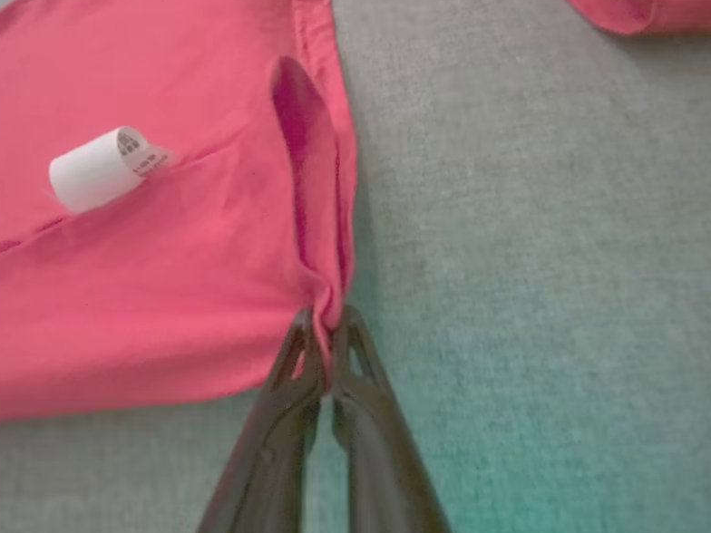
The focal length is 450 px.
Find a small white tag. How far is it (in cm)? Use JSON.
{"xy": [96, 172], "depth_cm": 14.5}
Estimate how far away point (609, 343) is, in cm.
11.4
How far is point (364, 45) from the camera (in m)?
0.17
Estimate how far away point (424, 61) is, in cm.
16.5
